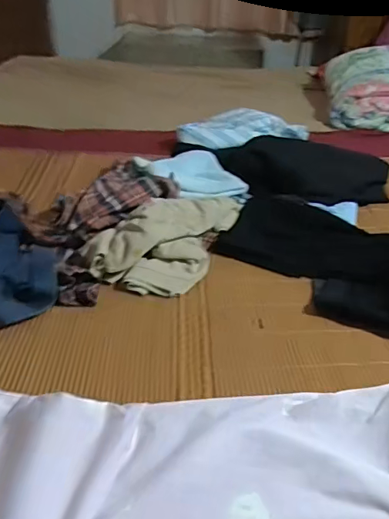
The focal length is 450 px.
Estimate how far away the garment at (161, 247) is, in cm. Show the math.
Edges: (80, 254), (241, 204)
True size ~ 30.7 cm
Apparent size = sqrt((241 - 80)**2 + (254 - 204)**2) = 169 px
Distance = focal length * true size / apparent size = 450 * 30.7 / 169 = 81.7 cm
